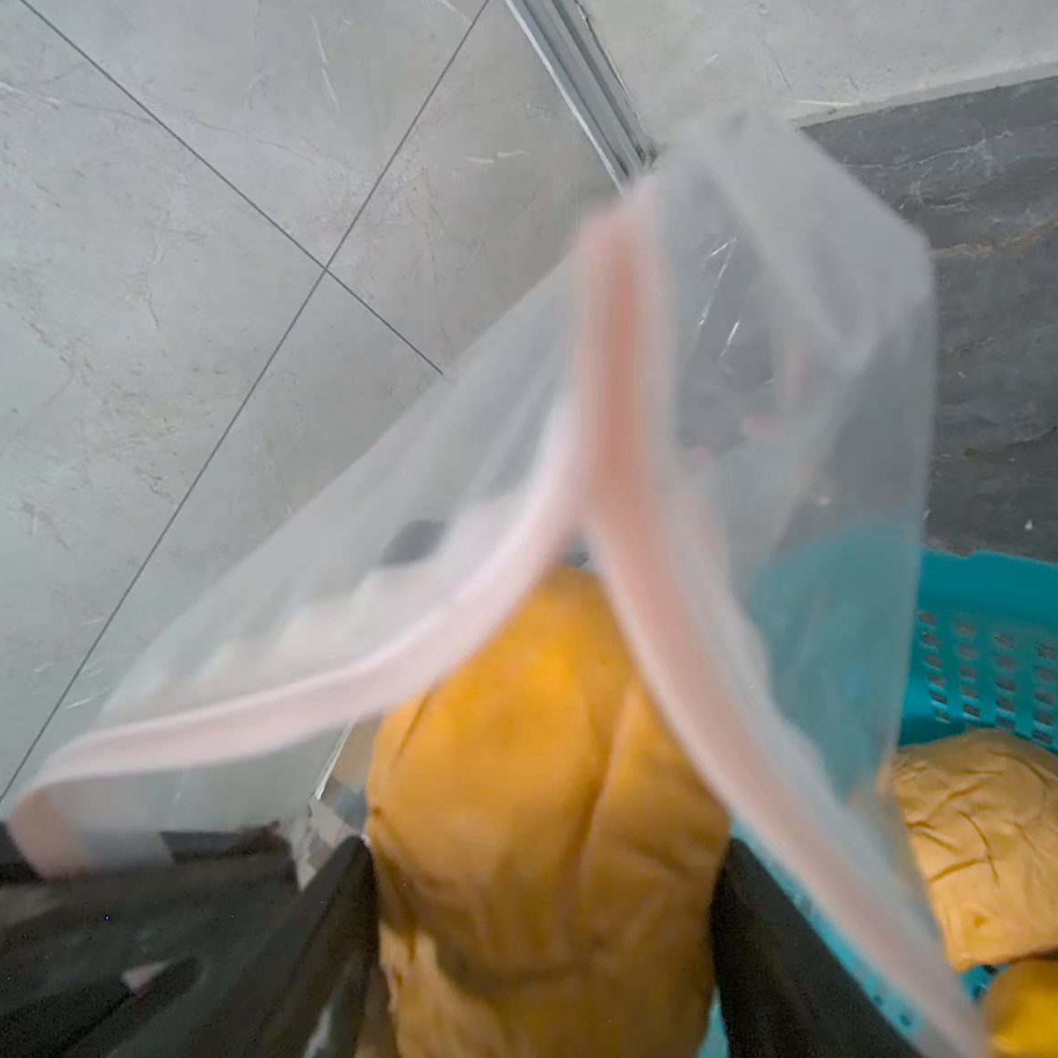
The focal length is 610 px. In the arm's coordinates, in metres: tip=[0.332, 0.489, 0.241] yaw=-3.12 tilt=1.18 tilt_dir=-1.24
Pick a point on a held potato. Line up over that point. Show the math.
Held potato: at (543, 723)
Spot straight below the gripper: (554, 863)
Offset right in the image ≈ 0.013 m
Offset up in the image ≈ 0.013 m
Image right, in the arm's axes = (cos(yaw), sin(yaw)) = (cos(-3.12), sin(-3.12)) = (-1.000, -0.022)
Image up, in the arm's axes = (-sin(yaw), cos(yaw)) = (0.022, -1.000)
Move = offset right × image right + offset up × image up = 0.013 × (-1.000, -0.022) + 0.013 × (0.022, -1.000) = (-0.013, -0.013) m
Target = tip + move = (0.332, 0.489) + (-0.013, -0.013) = (0.319, 0.476) m
Length of the move = √((-0.013)² + (-0.013)²) = 0.018 m
Lined up before moving (within 0.02 m)? 0.018 < 0.02, so yes
